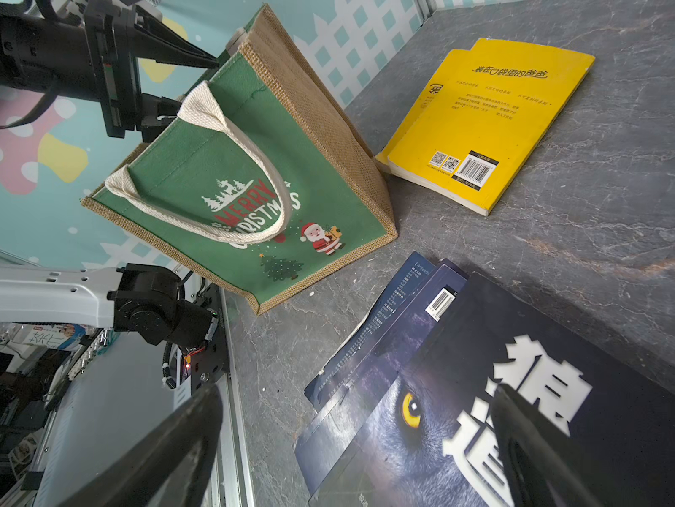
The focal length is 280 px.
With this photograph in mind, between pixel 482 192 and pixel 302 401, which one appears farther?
pixel 302 401

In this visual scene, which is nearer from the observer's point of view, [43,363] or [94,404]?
[94,404]

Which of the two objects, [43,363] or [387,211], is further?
[43,363]

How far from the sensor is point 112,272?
1.346 ft

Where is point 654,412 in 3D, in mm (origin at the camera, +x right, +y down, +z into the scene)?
(171, 80, 143)

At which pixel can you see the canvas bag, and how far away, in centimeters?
[177,175], 28.3 centimeters

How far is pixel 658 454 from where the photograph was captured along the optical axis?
13.6cm

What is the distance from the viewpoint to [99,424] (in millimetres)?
568

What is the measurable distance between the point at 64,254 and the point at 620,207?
920mm

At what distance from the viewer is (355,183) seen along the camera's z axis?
0.308 meters

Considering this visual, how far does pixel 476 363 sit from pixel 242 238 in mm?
262

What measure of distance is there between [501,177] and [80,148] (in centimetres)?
72.1

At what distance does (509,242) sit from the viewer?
0.269 meters

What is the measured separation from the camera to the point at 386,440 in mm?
211

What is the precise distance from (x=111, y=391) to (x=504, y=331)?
2.414 feet

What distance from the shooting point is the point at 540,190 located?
0.898 feet

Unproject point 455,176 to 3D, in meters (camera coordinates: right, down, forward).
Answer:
(0.134, -0.081, 0.309)

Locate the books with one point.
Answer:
(639, 395)

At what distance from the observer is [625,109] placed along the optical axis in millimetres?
258
